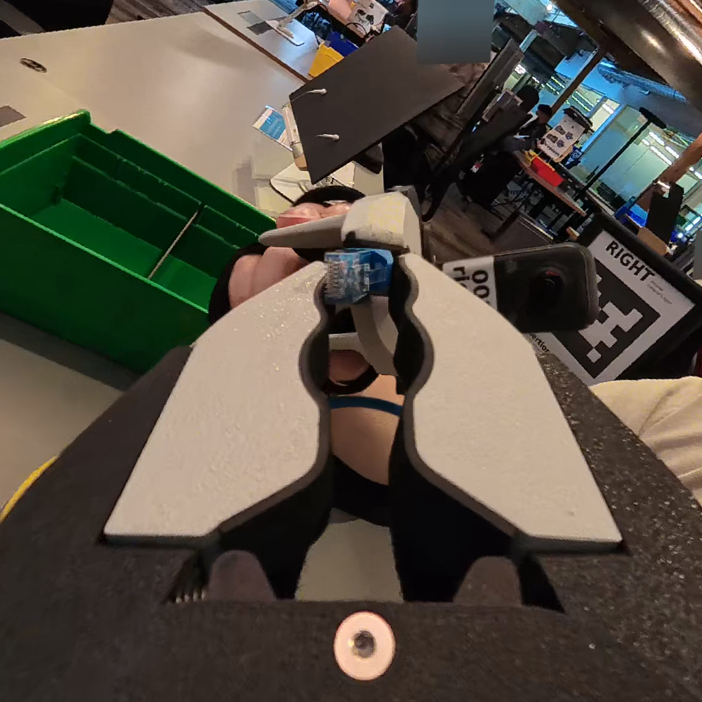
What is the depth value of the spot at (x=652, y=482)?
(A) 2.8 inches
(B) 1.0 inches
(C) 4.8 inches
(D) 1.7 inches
(A)
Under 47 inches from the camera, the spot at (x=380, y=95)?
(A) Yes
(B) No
(A)
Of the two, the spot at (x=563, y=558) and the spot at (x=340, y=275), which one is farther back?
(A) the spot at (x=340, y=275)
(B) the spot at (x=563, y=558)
(A)
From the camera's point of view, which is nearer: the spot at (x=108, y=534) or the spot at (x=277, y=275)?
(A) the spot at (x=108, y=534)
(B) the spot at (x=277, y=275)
(A)
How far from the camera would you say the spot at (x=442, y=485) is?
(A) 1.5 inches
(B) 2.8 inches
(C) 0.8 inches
(B)
